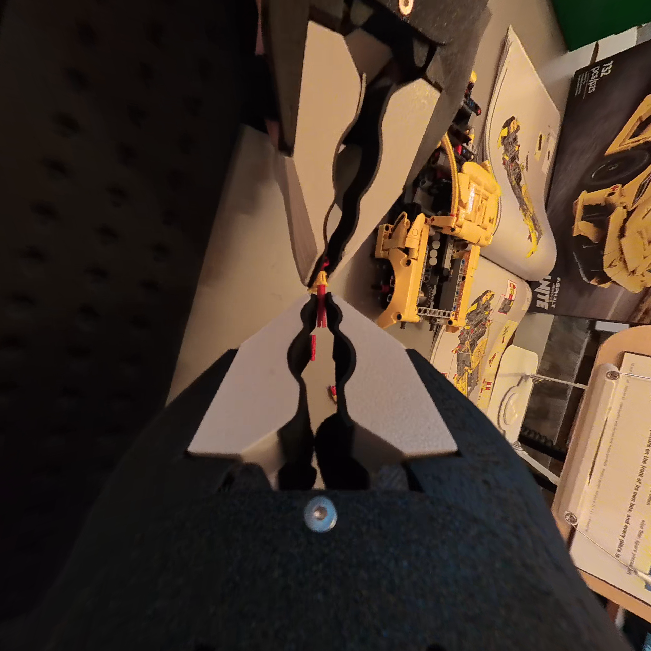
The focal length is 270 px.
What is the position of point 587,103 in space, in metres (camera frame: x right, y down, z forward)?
(0.401, -0.339, 0.418)

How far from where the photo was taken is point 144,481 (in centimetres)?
5.8

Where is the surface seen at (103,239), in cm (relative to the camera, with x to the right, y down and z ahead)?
(-11.5, -4.5, 14.2)

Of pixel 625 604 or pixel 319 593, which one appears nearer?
pixel 319 593

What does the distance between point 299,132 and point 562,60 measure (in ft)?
1.893

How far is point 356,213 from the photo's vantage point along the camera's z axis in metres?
0.135

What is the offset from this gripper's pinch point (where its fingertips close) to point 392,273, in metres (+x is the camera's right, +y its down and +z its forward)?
(0.069, -0.038, 0.129)

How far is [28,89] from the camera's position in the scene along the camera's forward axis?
0.119 m

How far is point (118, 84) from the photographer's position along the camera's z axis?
13.5 centimetres

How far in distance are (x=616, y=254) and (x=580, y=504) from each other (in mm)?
344

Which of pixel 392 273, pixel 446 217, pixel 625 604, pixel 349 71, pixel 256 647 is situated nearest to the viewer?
pixel 256 647

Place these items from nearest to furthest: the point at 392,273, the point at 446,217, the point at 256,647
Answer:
the point at 256,647
the point at 446,217
the point at 392,273

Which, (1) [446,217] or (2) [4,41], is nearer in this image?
(2) [4,41]

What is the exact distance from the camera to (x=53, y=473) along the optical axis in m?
0.147

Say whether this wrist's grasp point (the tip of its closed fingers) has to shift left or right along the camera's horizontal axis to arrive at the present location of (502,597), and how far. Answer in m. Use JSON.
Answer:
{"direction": "right", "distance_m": 0.027}

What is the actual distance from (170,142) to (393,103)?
12.0 centimetres

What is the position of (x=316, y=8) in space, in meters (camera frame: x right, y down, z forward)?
(-0.003, -0.106, 0.091)

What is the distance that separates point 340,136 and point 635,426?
486 millimetres

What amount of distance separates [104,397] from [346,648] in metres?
0.173

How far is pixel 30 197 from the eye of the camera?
0.125 metres

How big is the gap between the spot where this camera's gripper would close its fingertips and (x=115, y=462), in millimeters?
158

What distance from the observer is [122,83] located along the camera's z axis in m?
0.136

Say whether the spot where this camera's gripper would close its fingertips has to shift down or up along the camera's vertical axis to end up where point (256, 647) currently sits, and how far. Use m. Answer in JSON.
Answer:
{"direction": "down", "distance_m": 0.058}

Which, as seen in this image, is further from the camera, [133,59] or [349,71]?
[133,59]

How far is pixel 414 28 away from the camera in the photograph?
10.3 centimetres

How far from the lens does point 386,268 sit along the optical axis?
0.284m

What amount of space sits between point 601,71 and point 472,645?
68.2cm
